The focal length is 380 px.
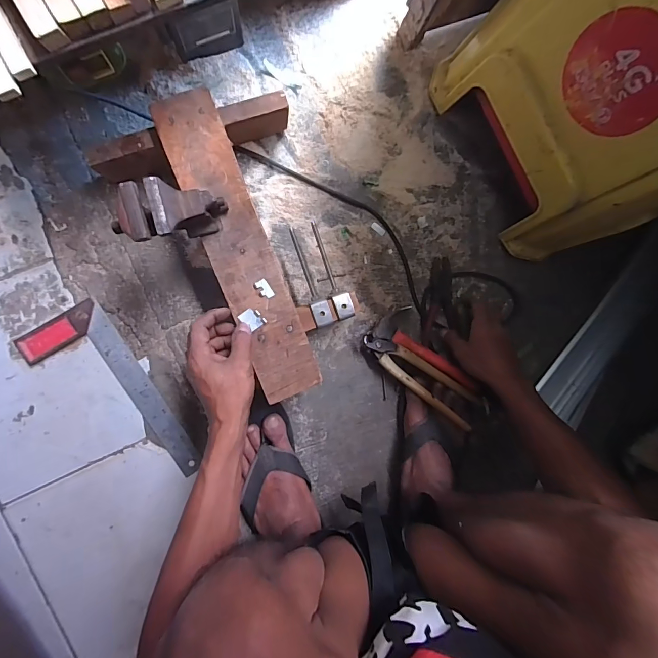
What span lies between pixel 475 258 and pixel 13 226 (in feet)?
2.34

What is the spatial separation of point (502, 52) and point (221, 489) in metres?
0.62

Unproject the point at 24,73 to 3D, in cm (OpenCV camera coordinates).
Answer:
(-26.8, -22.6, 31.3)

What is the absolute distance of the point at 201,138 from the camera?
1.503 feet

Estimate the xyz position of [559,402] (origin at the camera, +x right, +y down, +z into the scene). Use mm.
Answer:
(397, 122, 658)

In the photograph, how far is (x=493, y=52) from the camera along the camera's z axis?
46.8cm

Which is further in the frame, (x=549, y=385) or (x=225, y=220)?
(x=549, y=385)

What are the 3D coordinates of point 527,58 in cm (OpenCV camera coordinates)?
(24.1, -32.9, 42.9)

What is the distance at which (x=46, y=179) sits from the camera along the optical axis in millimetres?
541

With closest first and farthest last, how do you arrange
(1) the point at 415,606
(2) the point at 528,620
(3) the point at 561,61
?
1. (2) the point at 528,620
2. (1) the point at 415,606
3. (3) the point at 561,61

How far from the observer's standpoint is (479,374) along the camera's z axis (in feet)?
1.78

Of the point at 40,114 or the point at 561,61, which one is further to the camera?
the point at 40,114

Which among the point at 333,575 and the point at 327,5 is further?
the point at 327,5

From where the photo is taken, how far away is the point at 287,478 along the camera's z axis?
572mm

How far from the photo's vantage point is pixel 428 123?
23.99 inches

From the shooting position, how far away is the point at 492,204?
0.63 meters

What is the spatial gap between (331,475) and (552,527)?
379mm

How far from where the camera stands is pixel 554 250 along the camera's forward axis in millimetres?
600

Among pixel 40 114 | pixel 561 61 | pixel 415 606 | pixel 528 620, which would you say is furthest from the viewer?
pixel 40 114

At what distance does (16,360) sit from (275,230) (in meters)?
0.42

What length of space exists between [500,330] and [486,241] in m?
0.17

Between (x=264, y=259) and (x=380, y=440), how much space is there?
0.36 m

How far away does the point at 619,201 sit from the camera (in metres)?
0.44
